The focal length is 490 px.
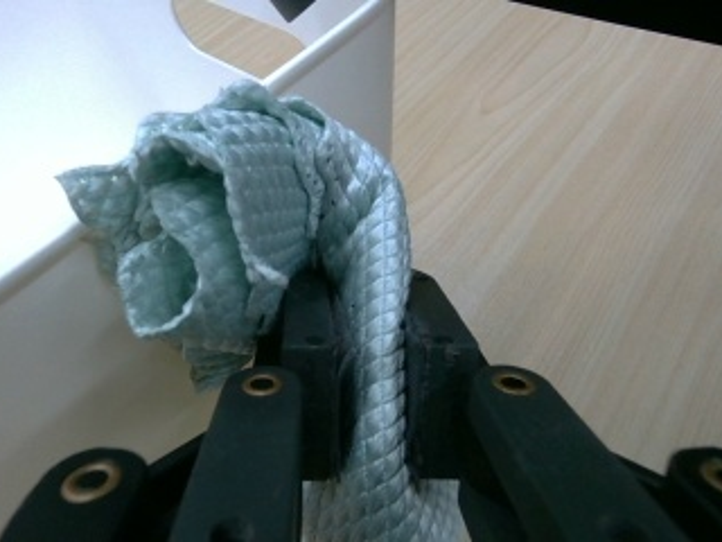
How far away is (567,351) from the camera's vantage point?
0.693 ft

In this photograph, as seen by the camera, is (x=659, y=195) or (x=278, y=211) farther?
(x=659, y=195)

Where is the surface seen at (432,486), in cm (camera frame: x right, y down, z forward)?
(1.1, 3.6, 8.2)

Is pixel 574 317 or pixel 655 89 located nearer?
pixel 574 317

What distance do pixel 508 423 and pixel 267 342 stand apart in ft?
0.15

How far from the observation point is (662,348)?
8.27 inches

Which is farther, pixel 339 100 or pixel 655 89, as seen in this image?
pixel 655 89

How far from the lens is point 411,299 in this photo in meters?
0.09

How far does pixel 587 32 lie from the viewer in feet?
1.13

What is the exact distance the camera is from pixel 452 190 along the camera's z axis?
26.6 centimetres

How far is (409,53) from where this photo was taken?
345 millimetres

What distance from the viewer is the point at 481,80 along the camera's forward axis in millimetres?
321

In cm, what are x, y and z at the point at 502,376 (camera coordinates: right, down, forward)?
(2.0, 1.5, 7.2)

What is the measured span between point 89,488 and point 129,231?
0.04 metres

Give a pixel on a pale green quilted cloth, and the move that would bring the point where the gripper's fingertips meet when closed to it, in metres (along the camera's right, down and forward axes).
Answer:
(258, 226), offset (-0.018, -0.015, -0.028)

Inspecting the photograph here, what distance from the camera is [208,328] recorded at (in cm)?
8.5

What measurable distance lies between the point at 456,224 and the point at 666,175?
0.11 meters

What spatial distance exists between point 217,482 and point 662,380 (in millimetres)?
202
